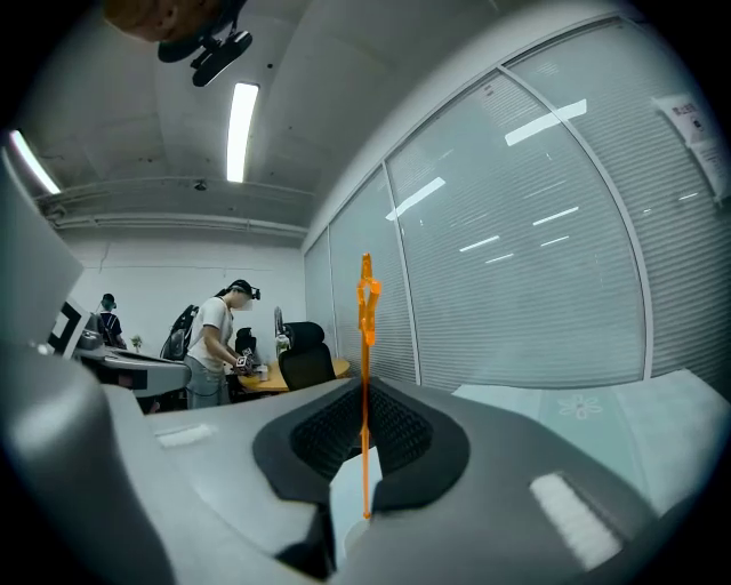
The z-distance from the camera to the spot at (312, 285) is 2.7 metres.
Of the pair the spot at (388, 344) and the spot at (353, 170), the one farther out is the spot at (353, 170).
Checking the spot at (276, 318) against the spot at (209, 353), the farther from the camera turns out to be the spot at (276, 318).
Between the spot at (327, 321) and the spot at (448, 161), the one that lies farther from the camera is the spot at (327, 321).
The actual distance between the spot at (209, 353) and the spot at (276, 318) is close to 1.4 metres.
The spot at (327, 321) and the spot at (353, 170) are 1.8 metres apart.
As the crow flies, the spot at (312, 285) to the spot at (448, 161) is 2.4 metres.
